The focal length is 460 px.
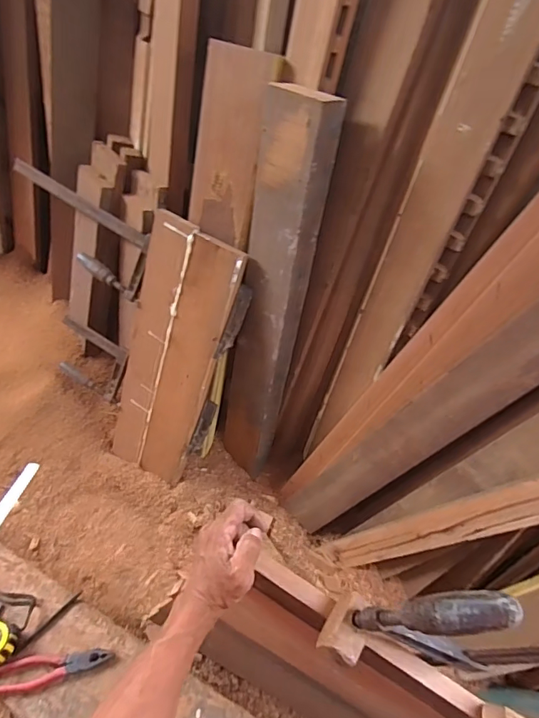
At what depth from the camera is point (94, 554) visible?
1116 millimetres

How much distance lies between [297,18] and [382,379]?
0.656 metres

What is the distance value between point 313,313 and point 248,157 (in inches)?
13.15

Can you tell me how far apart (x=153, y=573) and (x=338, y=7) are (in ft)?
3.867

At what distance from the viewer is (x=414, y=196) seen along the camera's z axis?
0.766m

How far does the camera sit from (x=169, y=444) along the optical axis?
120.7cm

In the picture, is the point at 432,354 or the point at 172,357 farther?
the point at 172,357

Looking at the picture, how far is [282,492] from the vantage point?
4.121 ft

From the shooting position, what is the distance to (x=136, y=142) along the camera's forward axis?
1.124 metres

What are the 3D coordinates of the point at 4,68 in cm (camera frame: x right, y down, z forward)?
(-69.9, -76.5, 121.8)

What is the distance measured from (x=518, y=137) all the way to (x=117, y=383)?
1029 mm

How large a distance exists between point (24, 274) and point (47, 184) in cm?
53.0

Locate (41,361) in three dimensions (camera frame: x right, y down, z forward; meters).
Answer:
(-0.672, 0.008, 1.352)

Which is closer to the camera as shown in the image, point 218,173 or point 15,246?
point 218,173

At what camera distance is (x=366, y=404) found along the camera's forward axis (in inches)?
39.05

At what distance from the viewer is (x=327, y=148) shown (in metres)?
0.756

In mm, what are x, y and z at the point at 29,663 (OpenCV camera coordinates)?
(-401, 509, 762)

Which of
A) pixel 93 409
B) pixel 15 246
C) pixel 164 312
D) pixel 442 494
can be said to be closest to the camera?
pixel 442 494

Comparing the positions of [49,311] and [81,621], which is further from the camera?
[49,311]

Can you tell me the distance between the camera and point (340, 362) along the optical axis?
102.8cm

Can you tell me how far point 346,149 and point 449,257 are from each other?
259mm

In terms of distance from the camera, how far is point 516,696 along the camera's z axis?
99.8cm

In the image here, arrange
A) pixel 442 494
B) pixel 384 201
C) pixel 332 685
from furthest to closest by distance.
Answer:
pixel 442 494 > pixel 384 201 > pixel 332 685
